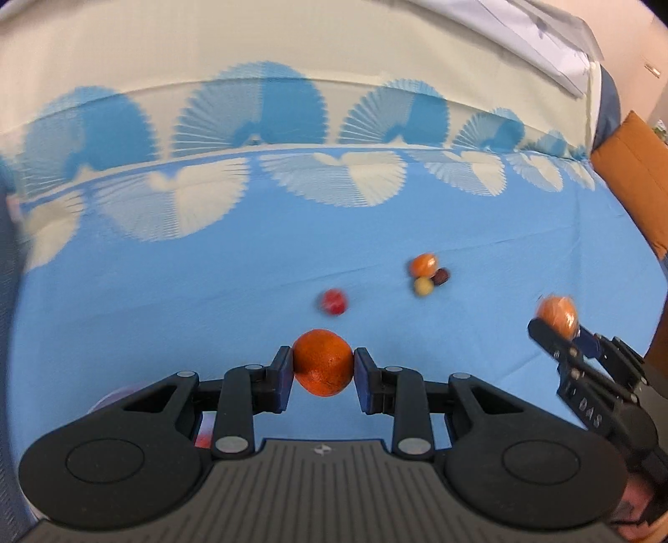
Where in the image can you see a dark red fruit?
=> x=441, y=276
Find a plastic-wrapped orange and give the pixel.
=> x=557, y=312
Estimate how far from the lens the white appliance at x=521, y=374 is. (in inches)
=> No white appliance in this image
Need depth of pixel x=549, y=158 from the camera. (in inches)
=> 29
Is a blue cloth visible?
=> Yes
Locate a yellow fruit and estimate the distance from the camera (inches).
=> x=423, y=286, 16 inches
